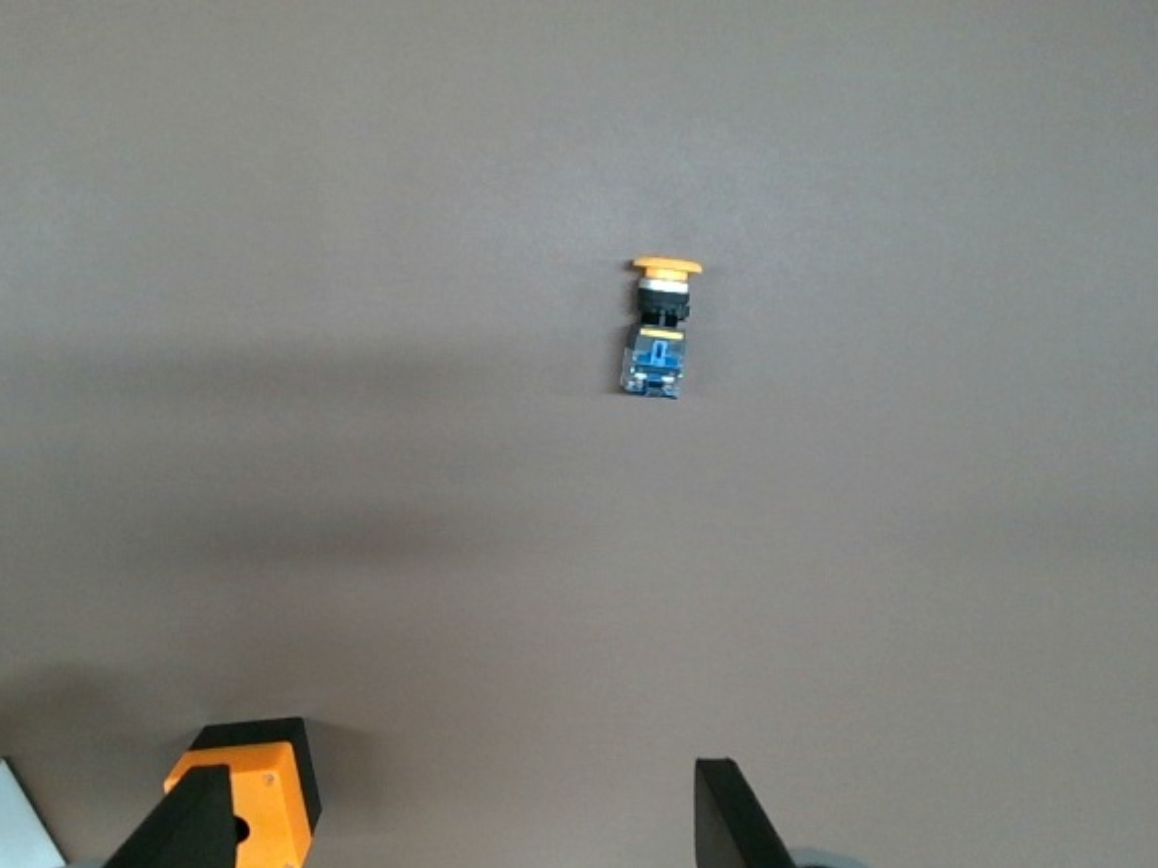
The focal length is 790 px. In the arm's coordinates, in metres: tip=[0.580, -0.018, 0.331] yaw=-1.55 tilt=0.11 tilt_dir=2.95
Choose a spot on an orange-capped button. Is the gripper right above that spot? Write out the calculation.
Orange-capped button: pixel (658, 325)
Spot straight below the gripper: (505, 464)
Error right in the picture ~ 0.087 m
Error up in the picture ~ 0.084 m
Picture right, in the arm's axes = (cos(yaw), sin(yaw)) = (cos(-1.55), sin(-1.55)) = (0.021, -1.000)
Picture up, in the arm's axes = (-sin(yaw), cos(yaw)) = (1.000, 0.021)
Move = error right * picture right + error up * picture up = 0.087 * (0.021, -1.000) + 0.084 * (1.000, 0.021) = (0.086, -0.085) m
New position = tip + move = (0.580, -0.018) + (0.086, -0.085) = (0.666, -0.103) m
Length of the move = sqrt(0.086**2 + (-0.085)**2) = 0.121 m
Lined up (within 0.02 m)? 0.121 >= 0.02, so no
